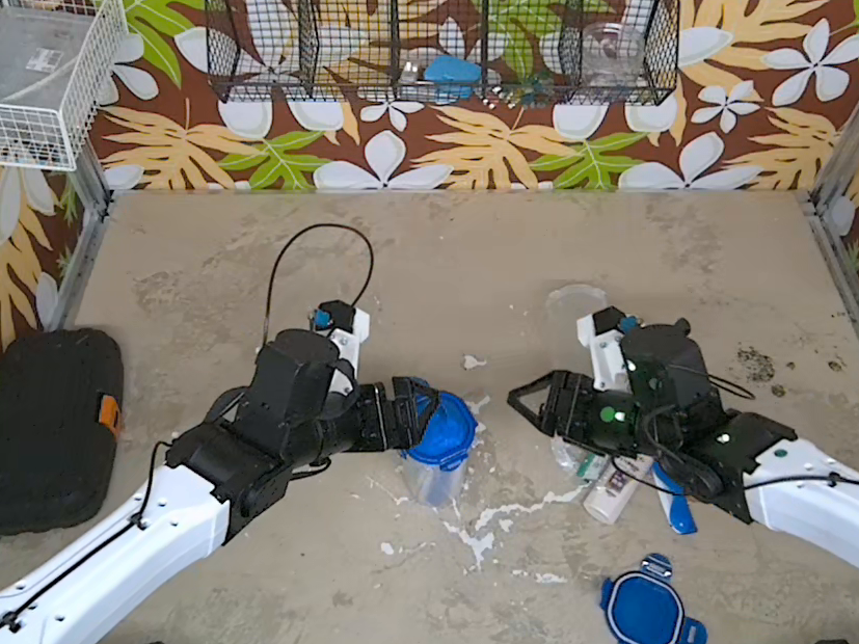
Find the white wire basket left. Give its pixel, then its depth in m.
(7, 64), 0.868 m
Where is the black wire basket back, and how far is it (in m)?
(346, 17), 1.016 m
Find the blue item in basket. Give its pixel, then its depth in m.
(453, 73), 0.960 m
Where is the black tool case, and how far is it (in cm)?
(51, 428), 90.0 cm
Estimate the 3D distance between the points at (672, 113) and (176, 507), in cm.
92.4
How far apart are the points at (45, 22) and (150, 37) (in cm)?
13.4
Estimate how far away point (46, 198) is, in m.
1.13
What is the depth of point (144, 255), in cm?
116.9
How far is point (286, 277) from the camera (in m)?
1.14
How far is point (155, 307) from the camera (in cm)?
109.2
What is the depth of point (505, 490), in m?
0.92
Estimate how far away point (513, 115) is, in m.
1.16
